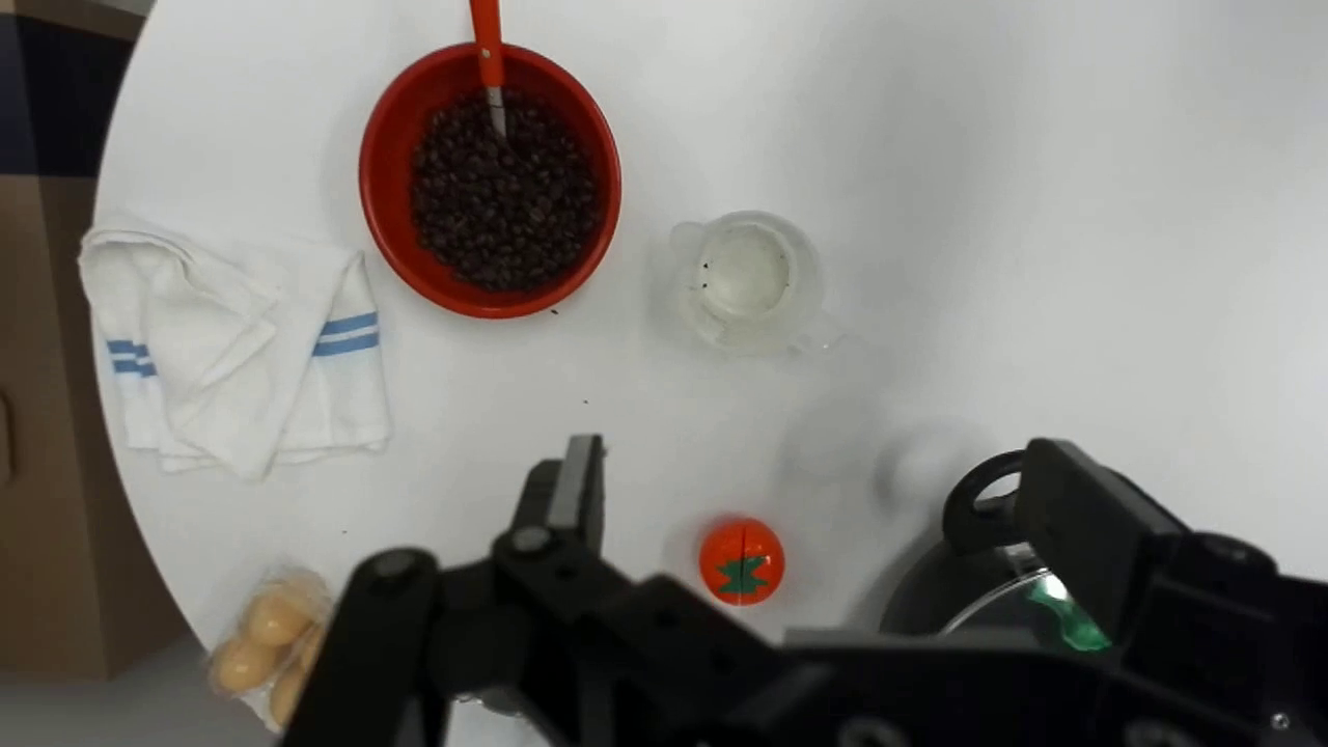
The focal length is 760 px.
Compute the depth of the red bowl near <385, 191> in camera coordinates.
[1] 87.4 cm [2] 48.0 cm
2
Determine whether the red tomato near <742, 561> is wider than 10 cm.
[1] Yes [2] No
2
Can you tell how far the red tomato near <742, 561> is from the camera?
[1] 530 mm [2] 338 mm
1
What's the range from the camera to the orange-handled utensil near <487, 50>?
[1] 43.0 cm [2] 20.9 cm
1
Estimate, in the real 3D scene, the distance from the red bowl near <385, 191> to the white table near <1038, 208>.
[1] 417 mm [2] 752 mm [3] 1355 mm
1
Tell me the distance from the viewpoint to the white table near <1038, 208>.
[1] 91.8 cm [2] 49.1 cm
2
